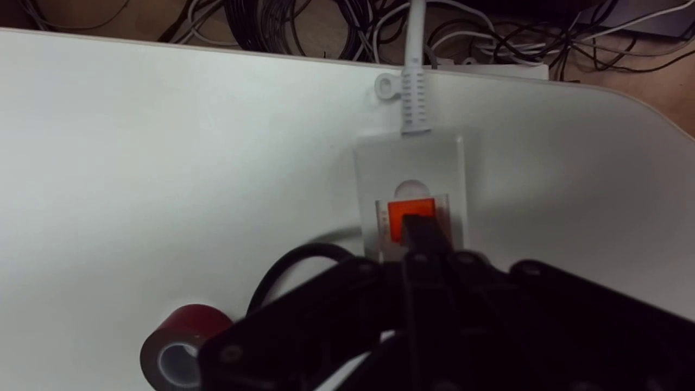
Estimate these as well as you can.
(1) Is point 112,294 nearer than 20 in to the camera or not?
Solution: yep
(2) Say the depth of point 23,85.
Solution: 8.6 in
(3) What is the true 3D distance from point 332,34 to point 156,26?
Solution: 18.3 in
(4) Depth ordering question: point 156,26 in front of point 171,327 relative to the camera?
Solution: nope
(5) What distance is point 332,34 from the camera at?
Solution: 36.4 in
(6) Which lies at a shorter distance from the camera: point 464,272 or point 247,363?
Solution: point 247,363
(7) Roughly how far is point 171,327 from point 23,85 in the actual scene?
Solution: 6.2 in
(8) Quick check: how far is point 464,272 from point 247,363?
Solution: 2.7 in
